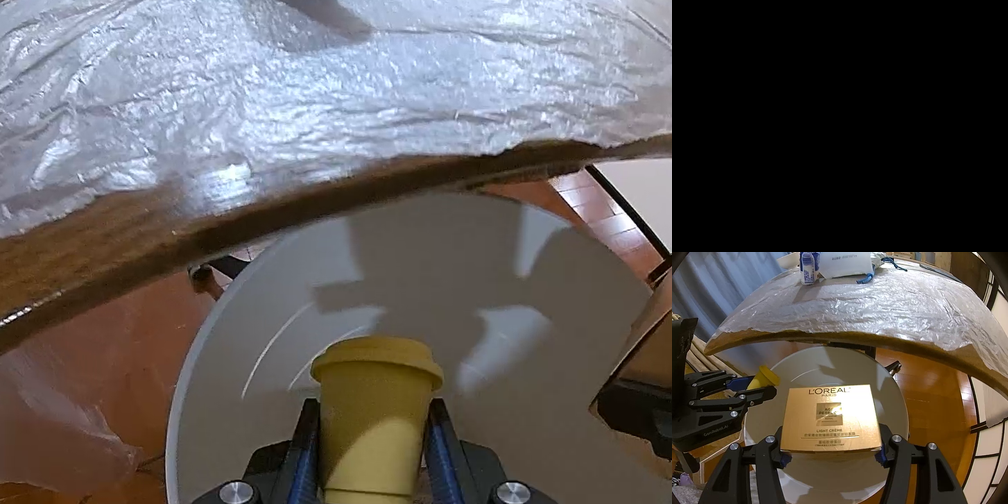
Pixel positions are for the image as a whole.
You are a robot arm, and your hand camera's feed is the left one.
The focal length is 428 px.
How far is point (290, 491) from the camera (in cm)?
8.0
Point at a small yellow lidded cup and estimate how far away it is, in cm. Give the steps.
Location: (373, 419)
Edges: (320, 423), (425, 423)
Size in the image = 425 - 320 = 105 px
Actual size ≈ 2.7 cm
Depth = focal length * actual size / size in the image = 428 * 2.7 / 105 = 11.0 cm
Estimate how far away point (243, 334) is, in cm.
18.3
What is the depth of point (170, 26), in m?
0.106
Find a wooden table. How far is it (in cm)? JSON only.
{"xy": [28, 291], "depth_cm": 6.4}
